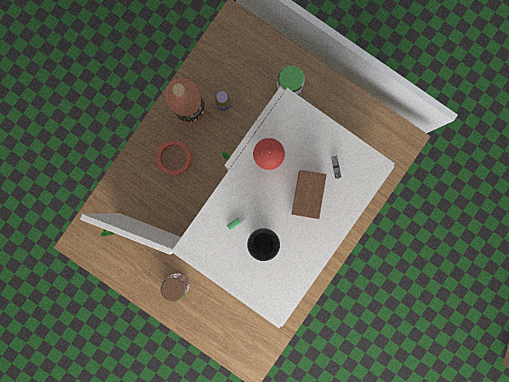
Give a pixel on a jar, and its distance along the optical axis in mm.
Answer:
(174, 287), 1839 mm

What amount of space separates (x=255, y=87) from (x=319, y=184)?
0.602 m

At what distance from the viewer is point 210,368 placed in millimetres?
2852

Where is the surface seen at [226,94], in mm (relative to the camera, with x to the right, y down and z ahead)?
(-77, -265, 1849)

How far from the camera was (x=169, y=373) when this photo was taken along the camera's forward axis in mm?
2851

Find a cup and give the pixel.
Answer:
[263,244]

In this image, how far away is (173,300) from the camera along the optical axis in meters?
1.838

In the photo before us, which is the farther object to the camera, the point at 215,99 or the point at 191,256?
the point at 215,99

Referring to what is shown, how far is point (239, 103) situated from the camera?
6.462 ft

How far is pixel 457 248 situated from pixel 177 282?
58.57 inches

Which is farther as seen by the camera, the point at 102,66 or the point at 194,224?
the point at 102,66

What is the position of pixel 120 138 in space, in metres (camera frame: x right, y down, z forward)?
(-0.573, -0.226, 2.883)

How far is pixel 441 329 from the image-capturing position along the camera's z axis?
285.8 centimetres

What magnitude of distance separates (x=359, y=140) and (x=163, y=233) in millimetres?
620

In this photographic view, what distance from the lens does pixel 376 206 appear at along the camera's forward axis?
1961 mm

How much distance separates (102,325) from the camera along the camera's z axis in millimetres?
2858

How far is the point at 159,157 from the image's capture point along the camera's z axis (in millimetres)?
1940

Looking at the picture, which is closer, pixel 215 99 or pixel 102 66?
pixel 215 99

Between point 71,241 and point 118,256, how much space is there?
145mm
